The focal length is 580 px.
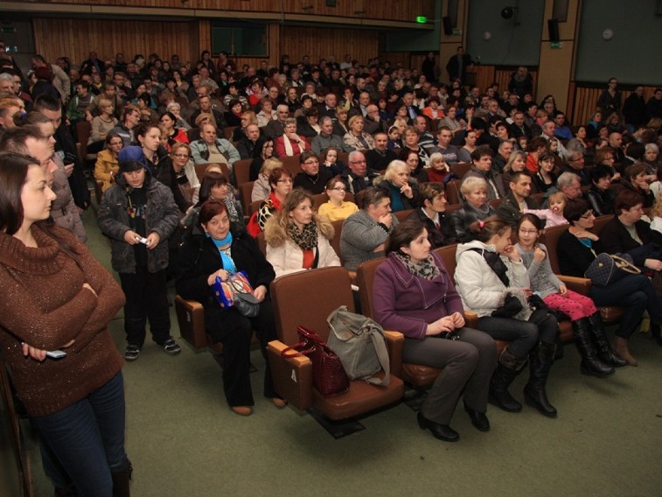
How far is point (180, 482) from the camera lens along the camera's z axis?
275 cm

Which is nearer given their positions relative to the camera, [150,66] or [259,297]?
[259,297]

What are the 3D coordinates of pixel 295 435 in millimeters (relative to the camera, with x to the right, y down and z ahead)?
(-196, 1020, 3148)

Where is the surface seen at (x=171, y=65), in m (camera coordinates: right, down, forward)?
(-3.46, -3.99, 12.54)

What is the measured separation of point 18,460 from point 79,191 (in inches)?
99.3

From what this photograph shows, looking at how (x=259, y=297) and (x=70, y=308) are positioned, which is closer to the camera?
(x=70, y=308)

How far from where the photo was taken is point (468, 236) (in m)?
4.22

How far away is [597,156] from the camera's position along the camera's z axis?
21.5ft

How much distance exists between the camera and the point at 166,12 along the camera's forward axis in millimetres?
12310

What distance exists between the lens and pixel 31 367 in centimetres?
184

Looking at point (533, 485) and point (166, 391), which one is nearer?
point (533, 485)

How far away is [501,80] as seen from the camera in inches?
579

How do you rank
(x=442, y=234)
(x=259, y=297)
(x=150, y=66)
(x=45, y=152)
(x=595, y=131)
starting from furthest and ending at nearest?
1. (x=150, y=66)
2. (x=595, y=131)
3. (x=442, y=234)
4. (x=259, y=297)
5. (x=45, y=152)

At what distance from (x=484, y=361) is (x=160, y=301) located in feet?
7.08

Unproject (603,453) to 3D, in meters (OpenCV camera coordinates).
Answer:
(1.45, 1.09, 3.07)

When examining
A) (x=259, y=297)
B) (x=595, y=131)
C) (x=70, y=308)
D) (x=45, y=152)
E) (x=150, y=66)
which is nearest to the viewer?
(x=70, y=308)

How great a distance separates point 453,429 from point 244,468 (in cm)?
118

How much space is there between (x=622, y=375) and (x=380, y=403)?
6.65 feet

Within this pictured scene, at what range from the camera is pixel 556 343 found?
3573mm

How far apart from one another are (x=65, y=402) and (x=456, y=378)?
6.38ft

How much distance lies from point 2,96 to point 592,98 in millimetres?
11744

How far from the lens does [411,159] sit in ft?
19.4

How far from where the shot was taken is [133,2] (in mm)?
11989
